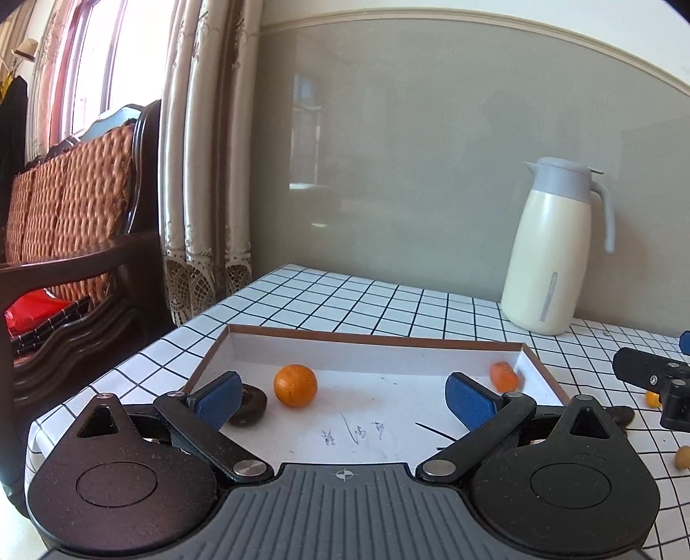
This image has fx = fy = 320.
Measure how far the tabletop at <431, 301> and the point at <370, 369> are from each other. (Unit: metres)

That's roughly 0.244 m.

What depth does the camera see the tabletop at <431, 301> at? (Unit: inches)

21.1 in.

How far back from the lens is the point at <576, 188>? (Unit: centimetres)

Close to 36.1 cm.

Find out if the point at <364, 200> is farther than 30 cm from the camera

yes

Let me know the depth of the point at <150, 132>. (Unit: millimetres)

Depth: 564 mm.

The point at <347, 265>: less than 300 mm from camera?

no

